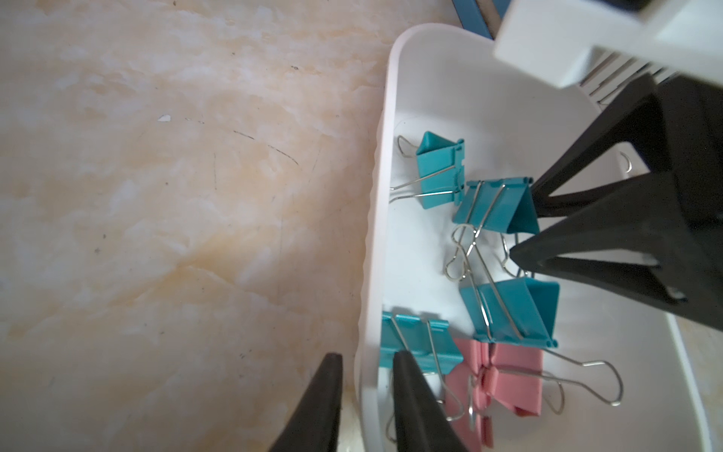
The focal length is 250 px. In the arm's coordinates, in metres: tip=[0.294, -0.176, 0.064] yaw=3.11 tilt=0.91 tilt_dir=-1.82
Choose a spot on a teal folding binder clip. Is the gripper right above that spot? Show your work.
Teal folding binder clip: pixel (498, 201)
Where the gripper would land: (363, 366)
Gap right in the picture ≈ 0.088 m
Gap up in the picture ≈ 0.083 m
Picture right, in the arm's axes = (cos(yaw), sin(yaw)) = (cos(3.11), sin(3.11)) = (-1.000, 0.032)
Picture up, in the arm's axes = (-sin(yaw), cos(yaw)) = (-0.032, -1.000)
Move = gap right · picture right + gap up · picture up = 0.088 · (-1.000, 0.032) + 0.083 · (-0.032, -1.000) = (-0.091, -0.080) m
New position = tip + move = (0.294, -0.176) + (-0.091, -0.080) = (0.203, -0.256) m
Distance to move = √((-0.091)² + (-0.080)²) = 0.121 m
Lined up (within 0.02 m)? 0.121 ≥ 0.02, so no
